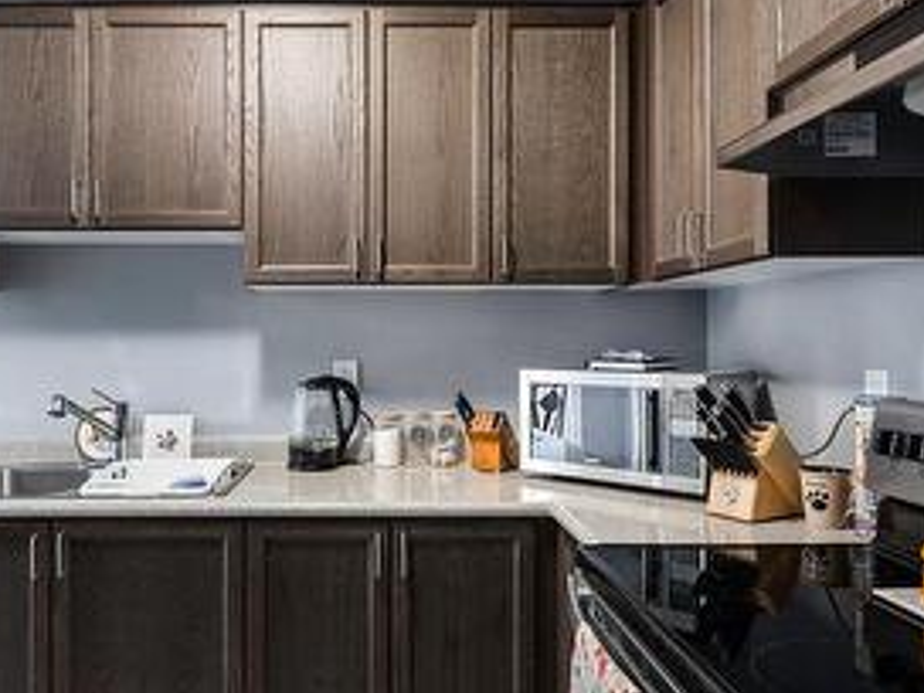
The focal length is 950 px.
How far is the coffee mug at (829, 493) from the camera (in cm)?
183.7
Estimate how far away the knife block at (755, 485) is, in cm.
197.3
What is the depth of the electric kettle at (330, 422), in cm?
281.2
